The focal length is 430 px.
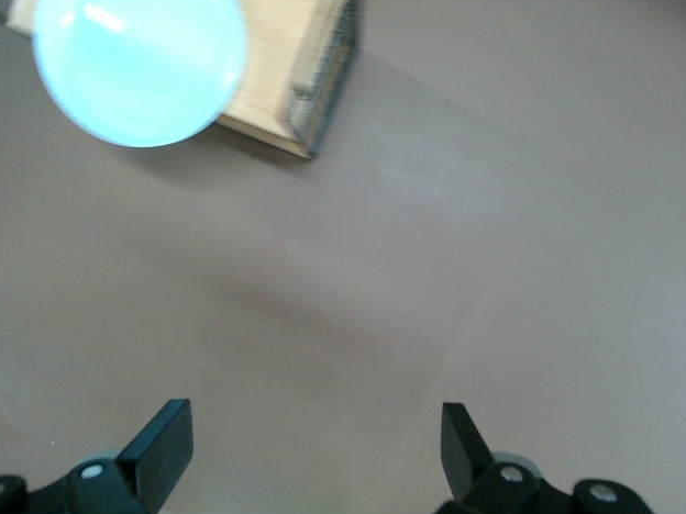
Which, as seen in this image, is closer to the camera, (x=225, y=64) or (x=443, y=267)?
(x=225, y=64)

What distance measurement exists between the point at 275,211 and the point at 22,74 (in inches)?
14.92

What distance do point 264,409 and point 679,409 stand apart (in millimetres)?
587

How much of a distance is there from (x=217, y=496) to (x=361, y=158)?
0.531 meters

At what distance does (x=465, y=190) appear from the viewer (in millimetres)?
562

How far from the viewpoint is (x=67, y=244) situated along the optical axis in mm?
587

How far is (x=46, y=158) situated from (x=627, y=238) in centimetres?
79.0

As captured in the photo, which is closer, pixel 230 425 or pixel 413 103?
pixel 413 103

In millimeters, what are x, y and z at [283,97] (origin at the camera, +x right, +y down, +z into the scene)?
(-57, -152, 403)

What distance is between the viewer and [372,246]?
0.574 m

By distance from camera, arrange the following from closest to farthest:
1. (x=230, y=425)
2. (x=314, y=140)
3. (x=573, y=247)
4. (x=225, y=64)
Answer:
(x=225, y=64)
(x=314, y=140)
(x=573, y=247)
(x=230, y=425)

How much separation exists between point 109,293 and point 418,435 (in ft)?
1.567

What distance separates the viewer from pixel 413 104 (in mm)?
552

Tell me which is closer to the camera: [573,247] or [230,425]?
[573,247]

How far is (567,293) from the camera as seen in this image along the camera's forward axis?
0.572 m

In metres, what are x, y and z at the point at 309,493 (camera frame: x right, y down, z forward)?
(-0.049, 0.347, 0.618)

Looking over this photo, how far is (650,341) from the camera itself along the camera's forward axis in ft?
1.892

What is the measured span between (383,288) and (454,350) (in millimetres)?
133

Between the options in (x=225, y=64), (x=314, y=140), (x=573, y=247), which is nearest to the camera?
(x=225, y=64)

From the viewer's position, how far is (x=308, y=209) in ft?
1.874

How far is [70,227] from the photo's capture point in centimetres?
58.4

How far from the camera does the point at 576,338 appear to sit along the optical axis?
0.579 metres

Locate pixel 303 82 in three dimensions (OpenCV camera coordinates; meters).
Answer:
(-0.037, -0.164, 0.401)
